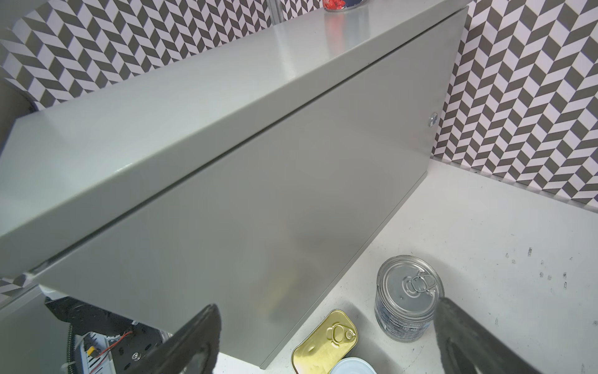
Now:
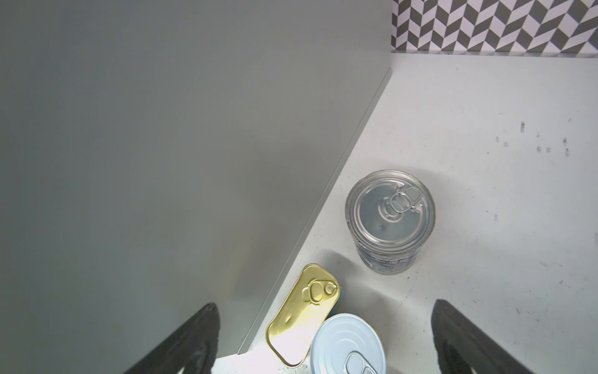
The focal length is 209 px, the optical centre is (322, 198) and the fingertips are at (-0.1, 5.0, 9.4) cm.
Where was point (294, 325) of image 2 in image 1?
[315, 355]
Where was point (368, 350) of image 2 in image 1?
out of view
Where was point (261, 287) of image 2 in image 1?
[291, 316]
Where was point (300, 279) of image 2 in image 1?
[326, 319]
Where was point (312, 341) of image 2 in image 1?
[328, 372]
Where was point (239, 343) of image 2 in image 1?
[263, 357]
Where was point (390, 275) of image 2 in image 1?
[398, 341]
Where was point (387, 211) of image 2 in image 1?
[408, 287]
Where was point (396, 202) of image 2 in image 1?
[416, 282]
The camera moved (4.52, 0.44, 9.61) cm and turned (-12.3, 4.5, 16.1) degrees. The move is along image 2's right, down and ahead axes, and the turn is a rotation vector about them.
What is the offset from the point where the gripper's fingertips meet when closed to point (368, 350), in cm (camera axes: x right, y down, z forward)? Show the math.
In image 1: out of view, so can't triangulate
Depth ≈ 20.7 cm
Right of the camera ≈ 4.4 cm
Down from the camera ≈ 14.1 cm
Offset = (right, down, depth) - fingertips = (4.4, 14.1, 20.7) - (-0.1, 5.0, 9.4) = (4.5, 9.1, 11.3) cm
Between the fingers? no
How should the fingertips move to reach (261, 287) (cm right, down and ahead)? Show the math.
In image 1: (291, 316)
Lens distortion: small
With the camera's turn undone = (291, 316) rotated by (12.3, -4.5, -16.1) degrees = (303, 269)
Disparity in x = 303 - 261 = 42 px
Pixels from centre = 303 - 322 = -19 px
Depth = (focal length * move right - pixels from centre * move ahead) / disparity = (209 * 4.52 - (-19) * 9.61) / 42 = (944.68 - (-182.59)) / 42 = 1127.27 / 42 = 26.8 cm
Right of the camera ≈ -8.0 cm
Down from the camera ≈ 10.8 cm
Offset = (right, down, depth) - fingertips = (-8.0, 10.8, 26.8) - (-0.1, 5.0, 9.4) = (-7.9, 5.8, 17.4) cm
Between the fingers? no
